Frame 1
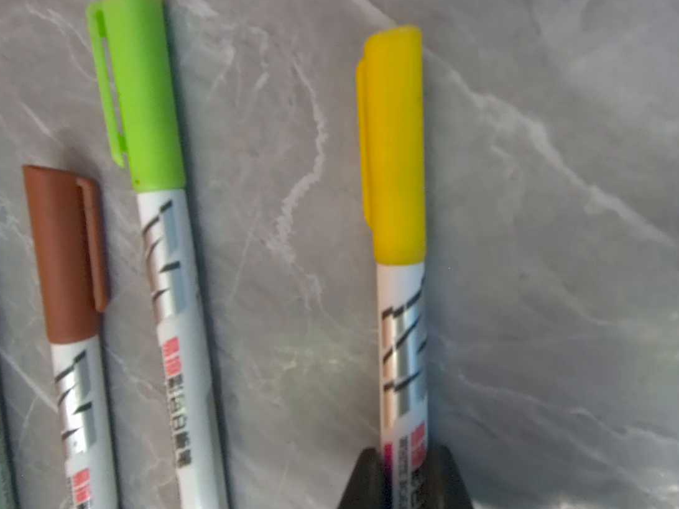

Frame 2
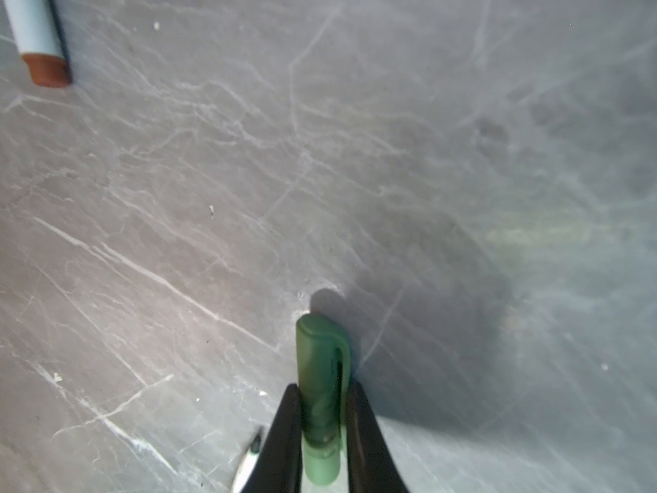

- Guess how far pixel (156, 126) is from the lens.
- 8.2 cm.
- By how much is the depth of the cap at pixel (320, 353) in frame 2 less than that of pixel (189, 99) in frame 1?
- 2.5 cm.
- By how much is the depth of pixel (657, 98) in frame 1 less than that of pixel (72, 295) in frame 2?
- 4.9 cm.
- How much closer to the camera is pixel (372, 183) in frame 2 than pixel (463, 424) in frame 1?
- 2.4 cm.
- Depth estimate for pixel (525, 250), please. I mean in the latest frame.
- 6.5 cm.
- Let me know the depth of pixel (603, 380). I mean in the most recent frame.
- 7.0 cm.
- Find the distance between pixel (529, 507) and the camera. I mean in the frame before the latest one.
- 9.1 cm.
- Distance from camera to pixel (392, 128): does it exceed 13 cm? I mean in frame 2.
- No.
